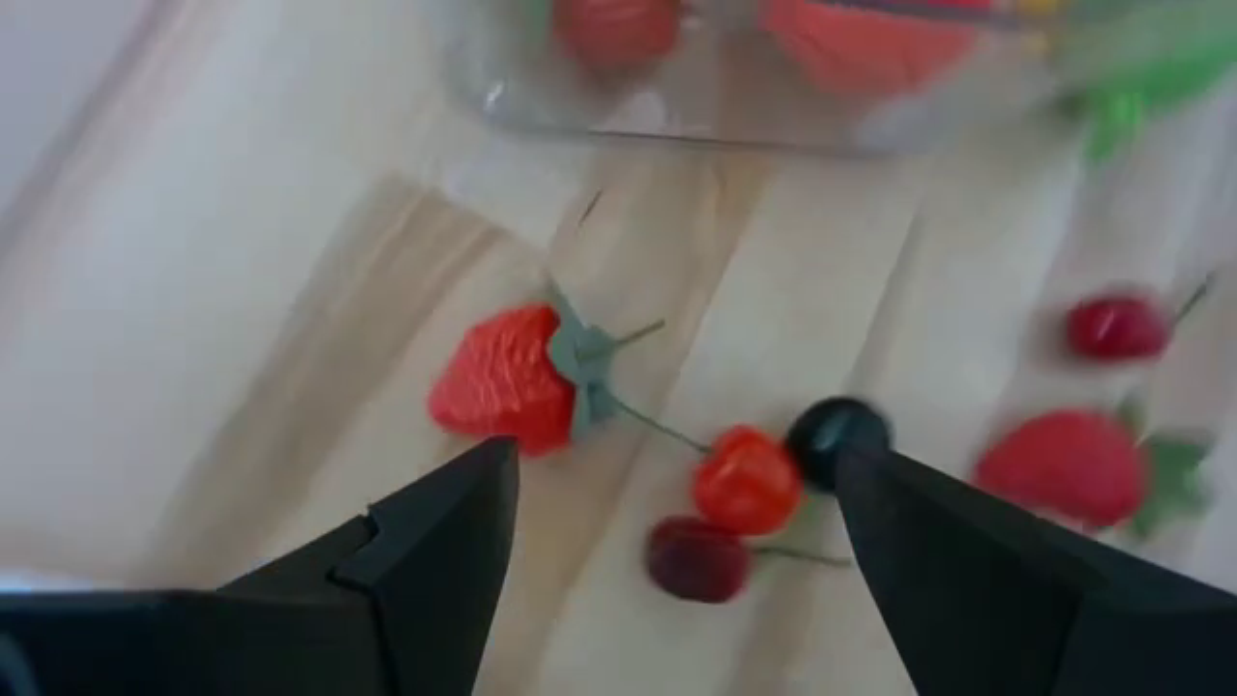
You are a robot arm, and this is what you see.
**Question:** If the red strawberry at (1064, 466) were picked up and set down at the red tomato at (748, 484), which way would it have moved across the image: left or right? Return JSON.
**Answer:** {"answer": "left"}

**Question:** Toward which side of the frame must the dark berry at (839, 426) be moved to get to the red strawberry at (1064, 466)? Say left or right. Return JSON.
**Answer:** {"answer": "right"}

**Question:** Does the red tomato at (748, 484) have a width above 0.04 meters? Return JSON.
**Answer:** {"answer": false}

